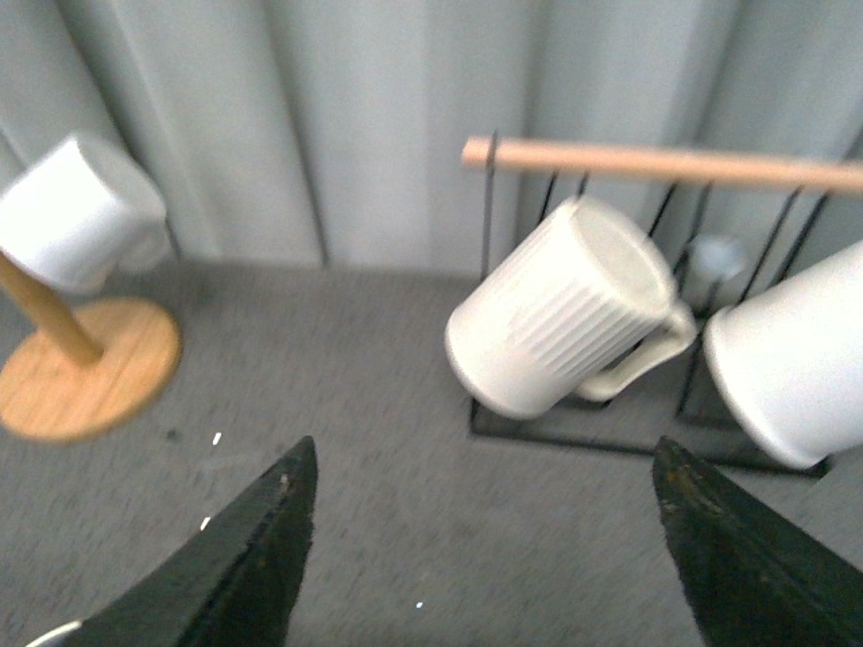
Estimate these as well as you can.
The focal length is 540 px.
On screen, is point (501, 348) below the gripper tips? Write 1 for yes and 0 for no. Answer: 0.
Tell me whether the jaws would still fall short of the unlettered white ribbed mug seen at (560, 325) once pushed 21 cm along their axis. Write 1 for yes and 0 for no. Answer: 0
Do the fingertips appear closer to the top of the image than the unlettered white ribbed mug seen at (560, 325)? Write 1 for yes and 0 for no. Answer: 0.
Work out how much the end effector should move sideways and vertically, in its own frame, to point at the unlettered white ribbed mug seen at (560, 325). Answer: Right by 5.2 cm, then down by 5.5 cm.
